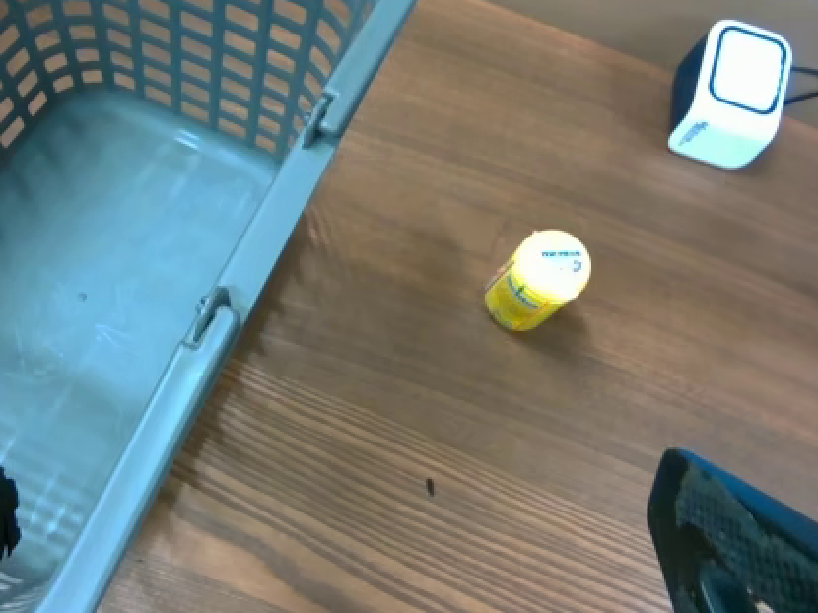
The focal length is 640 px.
1. The white barcode scanner at (736, 68) vs the tin can at (539, 280), which is nearer the lens?
The tin can
2. Planning a pinch grasp on the tin can at (539, 280): how wide is it, in cm?
Roughly 5.1cm
3. Find the real distance, not the image one, between the tin can at (539, 280) and the white barcode scanner at (736, 68). (in cm)
Roughly 35.9cm
